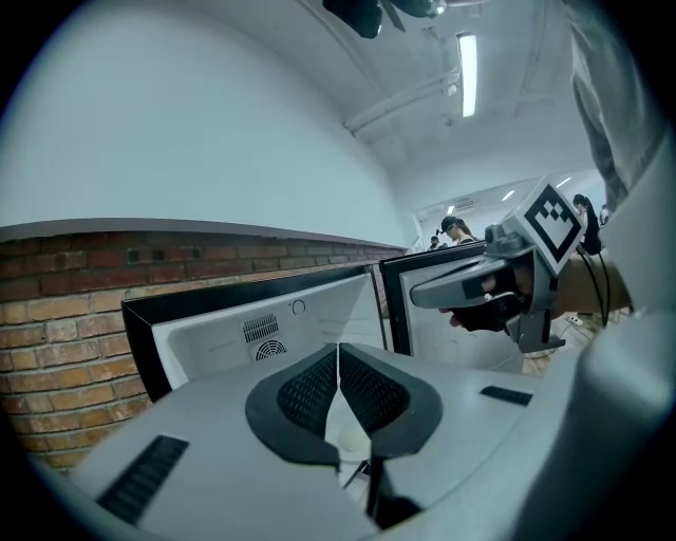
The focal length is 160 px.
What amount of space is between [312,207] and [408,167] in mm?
2701

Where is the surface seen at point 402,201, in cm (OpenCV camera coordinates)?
(114.2, -122.2, 260.2)

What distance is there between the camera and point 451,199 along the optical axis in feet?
7.30

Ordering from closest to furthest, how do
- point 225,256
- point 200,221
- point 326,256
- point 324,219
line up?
1. point 200,221
2. point 225,256
3. point 324,219
4. point 326,256

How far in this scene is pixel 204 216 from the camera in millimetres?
320

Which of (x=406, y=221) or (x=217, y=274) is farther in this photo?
(x=406, y=221)

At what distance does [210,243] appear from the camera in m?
0.43

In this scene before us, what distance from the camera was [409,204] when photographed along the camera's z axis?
8.446ft

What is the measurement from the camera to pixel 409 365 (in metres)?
0.07

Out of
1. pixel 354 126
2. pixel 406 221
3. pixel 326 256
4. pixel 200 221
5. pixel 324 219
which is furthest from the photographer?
pixel 406 221

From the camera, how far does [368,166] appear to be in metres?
1.62

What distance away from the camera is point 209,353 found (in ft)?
0.77

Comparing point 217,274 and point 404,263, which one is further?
point 217,274

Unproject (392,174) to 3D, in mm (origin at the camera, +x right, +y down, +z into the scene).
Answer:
(977, -1734, 2581)

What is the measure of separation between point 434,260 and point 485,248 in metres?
0.15

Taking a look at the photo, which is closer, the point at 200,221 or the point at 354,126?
the point at 200,221

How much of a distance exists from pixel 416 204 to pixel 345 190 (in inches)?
82.07

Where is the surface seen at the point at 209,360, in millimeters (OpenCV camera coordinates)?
(-246, 174, 230)

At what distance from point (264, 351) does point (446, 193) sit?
123.26 inches

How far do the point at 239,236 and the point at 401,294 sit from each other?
0.56m

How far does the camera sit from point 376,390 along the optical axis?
6.6 centimetres

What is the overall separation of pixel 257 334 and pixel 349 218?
0.84 m

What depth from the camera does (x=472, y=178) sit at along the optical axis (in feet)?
6.41
